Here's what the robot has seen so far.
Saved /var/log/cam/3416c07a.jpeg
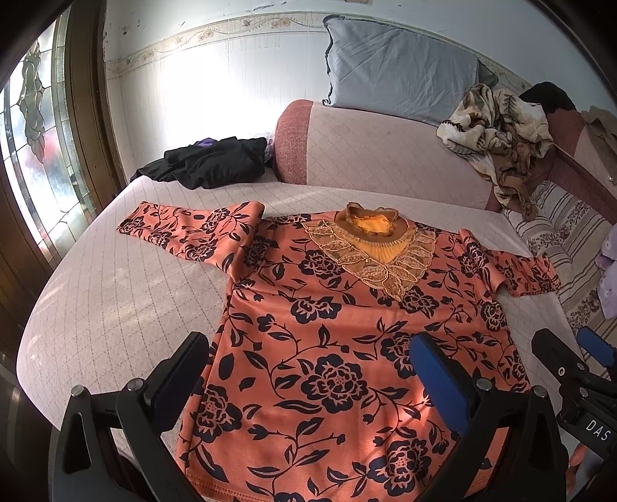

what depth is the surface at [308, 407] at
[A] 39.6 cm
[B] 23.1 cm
[B]

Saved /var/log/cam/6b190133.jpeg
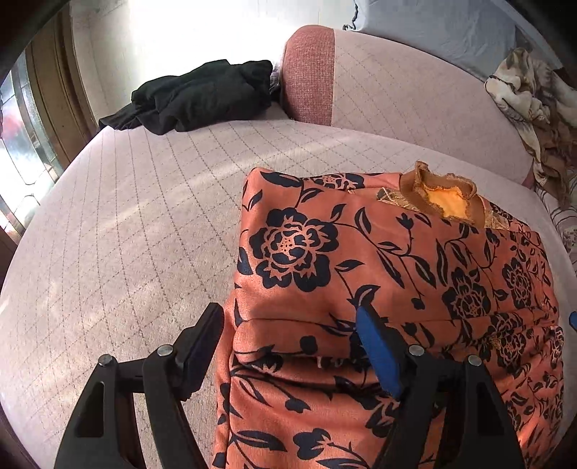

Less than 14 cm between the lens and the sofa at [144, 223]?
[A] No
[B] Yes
[A]

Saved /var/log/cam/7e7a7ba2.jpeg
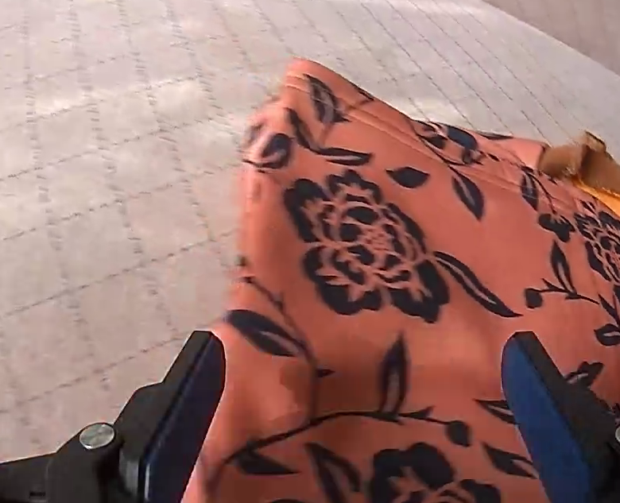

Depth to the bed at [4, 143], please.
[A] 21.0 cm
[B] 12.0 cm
[A]

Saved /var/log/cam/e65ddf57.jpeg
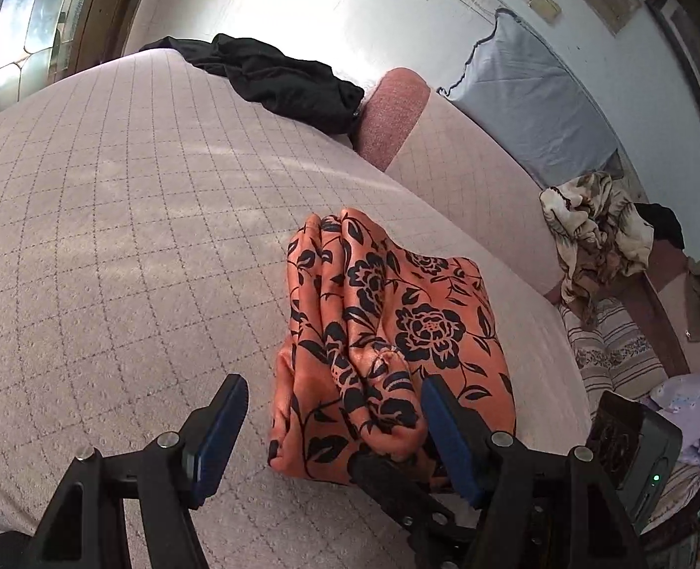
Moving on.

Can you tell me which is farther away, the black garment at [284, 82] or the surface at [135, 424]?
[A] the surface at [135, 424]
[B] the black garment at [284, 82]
[B]

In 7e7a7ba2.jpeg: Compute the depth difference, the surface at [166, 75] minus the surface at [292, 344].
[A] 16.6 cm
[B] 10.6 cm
[B]

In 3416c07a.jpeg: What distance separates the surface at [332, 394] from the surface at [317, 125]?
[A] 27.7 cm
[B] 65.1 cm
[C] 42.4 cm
[B]

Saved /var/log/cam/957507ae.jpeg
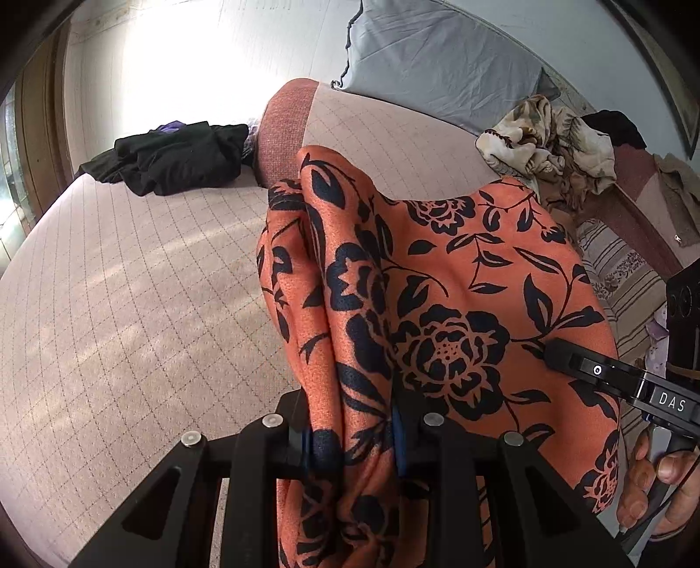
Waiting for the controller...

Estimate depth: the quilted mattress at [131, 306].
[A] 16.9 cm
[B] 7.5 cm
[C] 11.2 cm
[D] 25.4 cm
[D]

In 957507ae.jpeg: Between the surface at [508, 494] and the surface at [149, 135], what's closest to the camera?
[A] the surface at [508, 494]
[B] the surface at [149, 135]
[A]

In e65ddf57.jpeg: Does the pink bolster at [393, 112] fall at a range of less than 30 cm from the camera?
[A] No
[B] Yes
[A]

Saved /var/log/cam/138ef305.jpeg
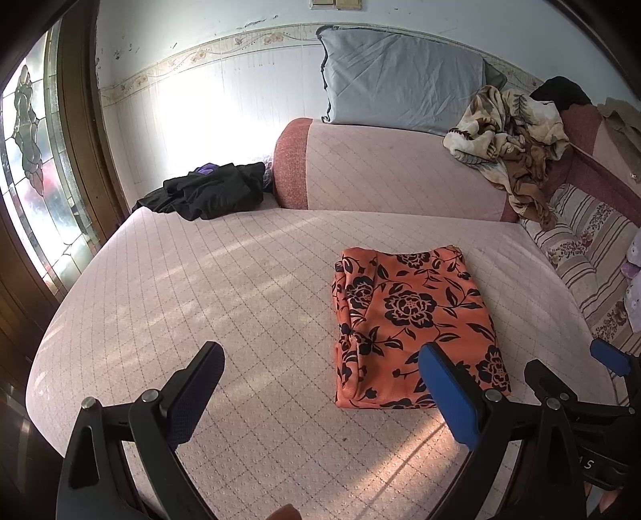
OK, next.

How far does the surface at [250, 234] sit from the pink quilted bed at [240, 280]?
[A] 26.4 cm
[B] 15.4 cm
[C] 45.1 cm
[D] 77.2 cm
[B]

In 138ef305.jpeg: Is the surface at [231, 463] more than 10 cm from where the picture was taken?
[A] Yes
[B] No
[A]

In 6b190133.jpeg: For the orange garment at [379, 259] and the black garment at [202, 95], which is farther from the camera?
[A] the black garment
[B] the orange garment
[A]

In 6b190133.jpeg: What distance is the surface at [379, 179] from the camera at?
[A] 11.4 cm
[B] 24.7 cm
[B]

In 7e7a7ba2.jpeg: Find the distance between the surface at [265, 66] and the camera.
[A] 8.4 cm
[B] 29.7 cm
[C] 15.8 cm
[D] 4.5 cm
[B]

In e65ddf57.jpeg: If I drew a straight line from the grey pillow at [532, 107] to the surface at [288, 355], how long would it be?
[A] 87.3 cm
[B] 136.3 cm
[A]

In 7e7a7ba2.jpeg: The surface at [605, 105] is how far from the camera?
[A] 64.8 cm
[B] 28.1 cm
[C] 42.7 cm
[C]

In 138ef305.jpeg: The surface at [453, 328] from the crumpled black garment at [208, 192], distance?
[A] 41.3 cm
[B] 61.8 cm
[B]

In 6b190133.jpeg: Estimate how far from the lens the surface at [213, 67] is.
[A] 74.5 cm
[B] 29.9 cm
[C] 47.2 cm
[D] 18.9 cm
[B]

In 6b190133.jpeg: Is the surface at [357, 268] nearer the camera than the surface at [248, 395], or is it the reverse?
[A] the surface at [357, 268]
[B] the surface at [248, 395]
[B]

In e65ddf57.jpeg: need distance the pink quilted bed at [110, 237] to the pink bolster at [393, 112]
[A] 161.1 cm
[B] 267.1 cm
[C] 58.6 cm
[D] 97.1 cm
[C]

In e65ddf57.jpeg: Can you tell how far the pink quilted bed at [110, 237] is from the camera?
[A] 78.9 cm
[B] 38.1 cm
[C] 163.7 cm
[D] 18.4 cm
[D]

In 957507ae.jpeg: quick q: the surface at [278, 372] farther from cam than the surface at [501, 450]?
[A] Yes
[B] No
[A]

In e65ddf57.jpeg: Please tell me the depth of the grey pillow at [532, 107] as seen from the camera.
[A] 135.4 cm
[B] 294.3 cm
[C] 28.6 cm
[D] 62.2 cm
[D]

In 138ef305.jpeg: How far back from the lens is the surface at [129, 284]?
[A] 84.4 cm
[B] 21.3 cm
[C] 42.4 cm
[C]

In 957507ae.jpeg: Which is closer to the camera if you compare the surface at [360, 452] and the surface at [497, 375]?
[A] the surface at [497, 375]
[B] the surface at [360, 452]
[B]

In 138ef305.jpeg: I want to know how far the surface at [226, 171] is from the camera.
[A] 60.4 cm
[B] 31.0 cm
[A]

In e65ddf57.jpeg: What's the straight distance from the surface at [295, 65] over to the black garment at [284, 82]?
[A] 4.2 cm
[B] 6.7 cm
[B]

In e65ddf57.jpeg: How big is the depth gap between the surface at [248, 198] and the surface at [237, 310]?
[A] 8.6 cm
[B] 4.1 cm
[A]

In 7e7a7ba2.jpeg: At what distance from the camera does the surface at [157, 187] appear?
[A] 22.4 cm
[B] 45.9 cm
[A]

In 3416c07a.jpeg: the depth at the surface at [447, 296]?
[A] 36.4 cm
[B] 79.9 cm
[A]

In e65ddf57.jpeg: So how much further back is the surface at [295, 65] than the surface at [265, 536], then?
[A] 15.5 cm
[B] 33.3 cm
[B]

